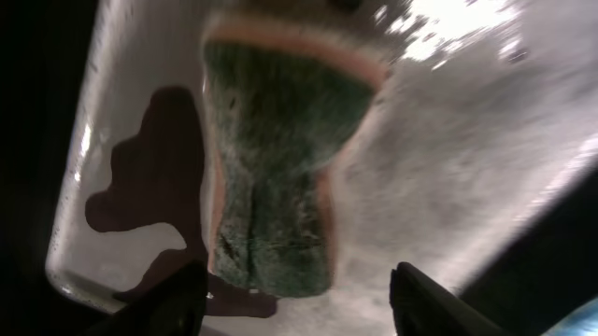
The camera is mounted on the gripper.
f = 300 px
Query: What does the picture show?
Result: A blurry close-up of a dark green item with pinkish edges on a pale, shiny surface, with two dark gripper tips at the bottom.
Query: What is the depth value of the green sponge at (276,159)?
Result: It's about 97 millimetres away.
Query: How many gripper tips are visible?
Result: There are two gripper tips visible.
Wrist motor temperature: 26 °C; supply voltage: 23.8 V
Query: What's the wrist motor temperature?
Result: 26 °C
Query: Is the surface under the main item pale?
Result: Yes, it's pale.
